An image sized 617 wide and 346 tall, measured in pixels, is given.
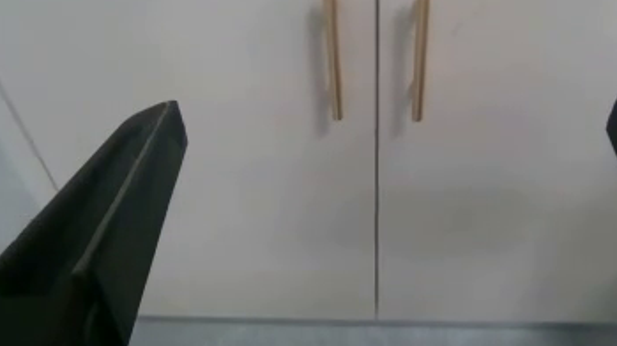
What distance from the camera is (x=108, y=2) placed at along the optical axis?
0.530m

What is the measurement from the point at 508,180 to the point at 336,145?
0.684ft

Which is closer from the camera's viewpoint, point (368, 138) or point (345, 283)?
point (368, 138)

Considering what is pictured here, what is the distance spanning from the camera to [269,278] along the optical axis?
0.857 metres

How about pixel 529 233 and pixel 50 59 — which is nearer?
pixel 50 59

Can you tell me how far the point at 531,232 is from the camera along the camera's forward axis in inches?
28.51

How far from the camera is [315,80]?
572mm

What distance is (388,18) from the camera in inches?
19.95

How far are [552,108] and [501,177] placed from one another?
0.116 metres

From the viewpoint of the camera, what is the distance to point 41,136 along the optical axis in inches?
26.70

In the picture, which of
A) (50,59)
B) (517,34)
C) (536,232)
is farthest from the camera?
(536,232)

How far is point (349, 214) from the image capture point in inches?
28.75

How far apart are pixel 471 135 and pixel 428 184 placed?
9.3 centimetres

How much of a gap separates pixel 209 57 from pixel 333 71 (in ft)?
0.425

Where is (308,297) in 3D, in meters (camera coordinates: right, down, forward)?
(0.002, 0.191, 0.890)

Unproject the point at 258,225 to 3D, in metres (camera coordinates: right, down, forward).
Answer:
(-0.063, 0.067, 0.762)

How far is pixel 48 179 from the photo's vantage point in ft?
2.415
